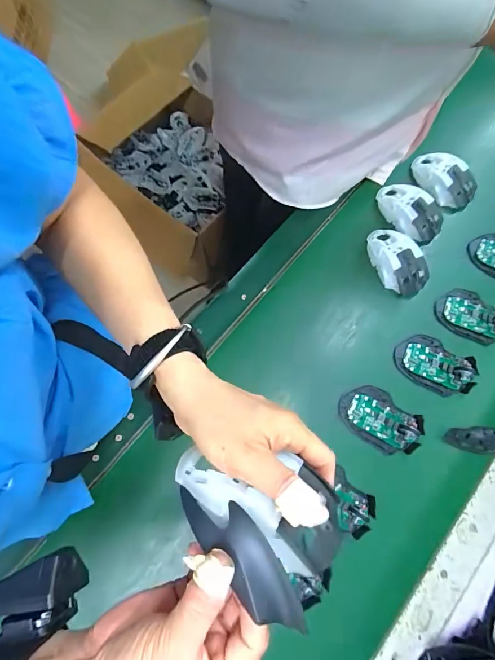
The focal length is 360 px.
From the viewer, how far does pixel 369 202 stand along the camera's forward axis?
2.015 feet

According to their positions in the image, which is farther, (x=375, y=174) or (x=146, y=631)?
(x=375, y=174)

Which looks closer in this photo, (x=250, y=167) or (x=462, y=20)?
(x=462, y=20)

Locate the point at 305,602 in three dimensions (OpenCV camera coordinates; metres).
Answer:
(0.071, 0.337, 0.450)

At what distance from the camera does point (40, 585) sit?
0.240 metres

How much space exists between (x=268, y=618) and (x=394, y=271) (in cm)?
48.8

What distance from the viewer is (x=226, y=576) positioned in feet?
0.654

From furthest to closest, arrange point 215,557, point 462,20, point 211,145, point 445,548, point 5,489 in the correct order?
point 211,145
point 445,548
point 462,20
point 5,489
point 215,557

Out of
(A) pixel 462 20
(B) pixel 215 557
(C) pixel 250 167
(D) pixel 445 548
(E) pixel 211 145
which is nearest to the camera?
(B) pixel 215 557

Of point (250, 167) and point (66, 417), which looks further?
point (250, 167)

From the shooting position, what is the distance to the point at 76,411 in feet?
1.179

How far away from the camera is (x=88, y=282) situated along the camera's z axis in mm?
293

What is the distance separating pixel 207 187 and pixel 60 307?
0.870m

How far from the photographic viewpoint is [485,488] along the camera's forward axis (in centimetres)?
50.3

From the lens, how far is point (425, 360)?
1.760ft

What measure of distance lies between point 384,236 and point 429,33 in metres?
0.296

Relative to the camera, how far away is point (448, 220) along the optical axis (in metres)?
0.622

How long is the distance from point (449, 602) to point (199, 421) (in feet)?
1.540

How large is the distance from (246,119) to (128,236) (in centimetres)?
32.3

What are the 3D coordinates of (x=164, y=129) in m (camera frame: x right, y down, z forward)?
(-0.278, -0.669, 1.216)

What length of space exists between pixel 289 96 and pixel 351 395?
15.67 inches

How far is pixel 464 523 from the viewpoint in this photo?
490 millimetres

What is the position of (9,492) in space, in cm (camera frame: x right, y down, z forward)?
(-15.1, 10.3, 23.1)
